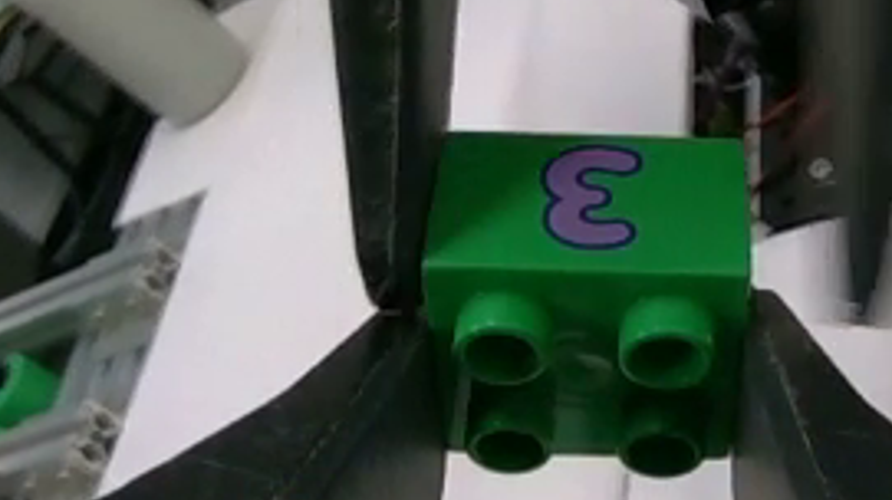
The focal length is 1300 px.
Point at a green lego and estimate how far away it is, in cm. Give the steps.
Pixel: (587, 258)
Edges: (425, 300), (747, 308)
Size in the image = sqrt((747 - 425)**2 + (308 - 300)**2) = 322 px
Physical size ~ 3.1 cm
Depth = focal length * physical size / size in the image = 1300 * 3.1 / 322 = 12.5 cm
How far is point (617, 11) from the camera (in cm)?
72.4
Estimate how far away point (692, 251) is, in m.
0.12
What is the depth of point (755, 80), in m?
0.60
